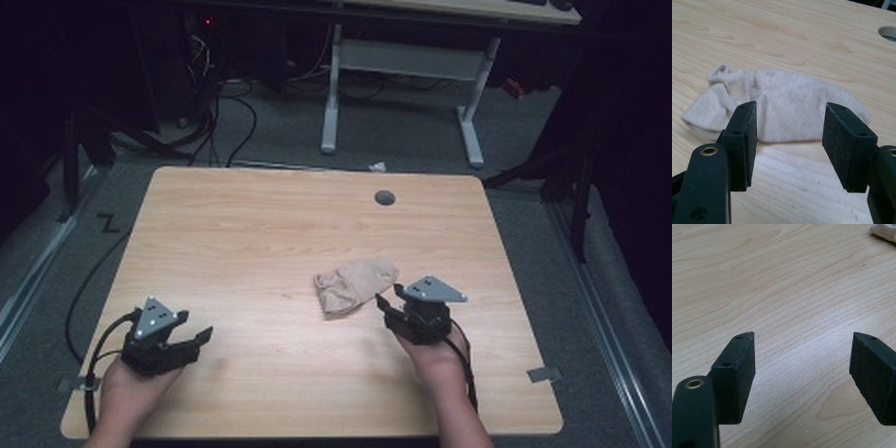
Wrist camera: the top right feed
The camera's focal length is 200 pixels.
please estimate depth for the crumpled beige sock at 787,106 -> around 20 centimetres
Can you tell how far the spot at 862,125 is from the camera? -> around 8 centimetres
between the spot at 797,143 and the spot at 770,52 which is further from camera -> the spot at 770,52
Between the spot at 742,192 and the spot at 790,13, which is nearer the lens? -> the spot at 742,192
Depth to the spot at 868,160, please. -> around 8 centimetres
